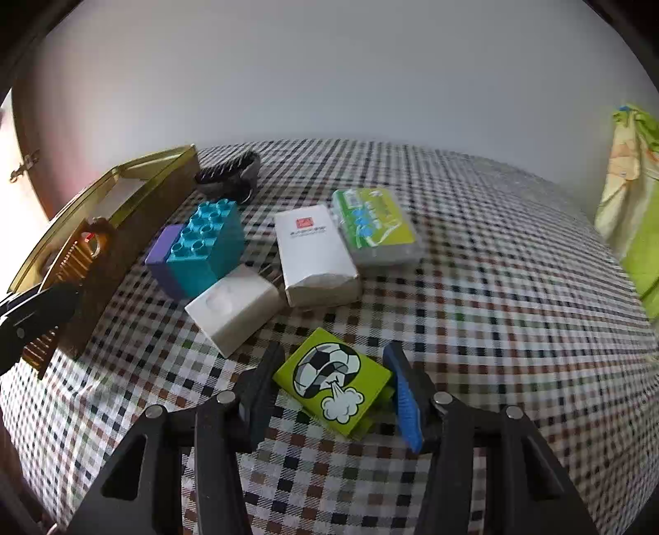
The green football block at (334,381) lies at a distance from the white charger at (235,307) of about 6.8 centimeters.
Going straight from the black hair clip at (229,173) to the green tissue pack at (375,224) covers 15.0 centimeters.
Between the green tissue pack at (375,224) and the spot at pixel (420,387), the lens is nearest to the spot at pixel (420,387).
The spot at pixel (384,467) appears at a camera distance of 9.1 centimeters.
